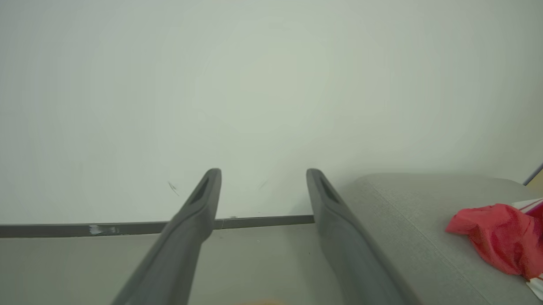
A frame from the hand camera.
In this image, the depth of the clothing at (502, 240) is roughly 351 mm.
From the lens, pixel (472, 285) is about 343 mm away.
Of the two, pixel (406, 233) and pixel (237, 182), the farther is pixel (237, 182).
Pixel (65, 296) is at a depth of 415 mm.
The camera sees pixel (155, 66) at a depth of 387 mm.
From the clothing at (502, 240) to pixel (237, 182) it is 570 mm.
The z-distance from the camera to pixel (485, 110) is 762 mm.
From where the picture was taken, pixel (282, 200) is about 718 mm away.
